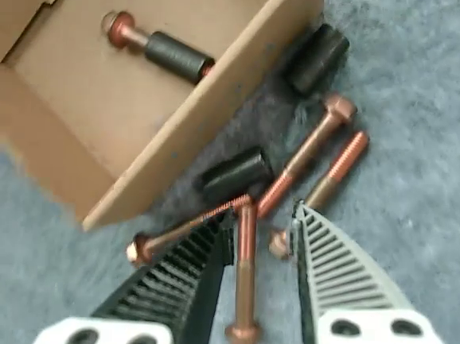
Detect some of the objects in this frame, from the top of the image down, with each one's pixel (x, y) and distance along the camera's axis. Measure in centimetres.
1. copper bolt: [120, 29], 19.8 cm
2. black cylindrical sleeve: [171, 54], 19.0 cm
3. copper bolt: [340, 110], 17.3 cm
4. copper bolt: [322, 191], 18.0 cm
5. copper bolt: [141, 251], 19.7 cm

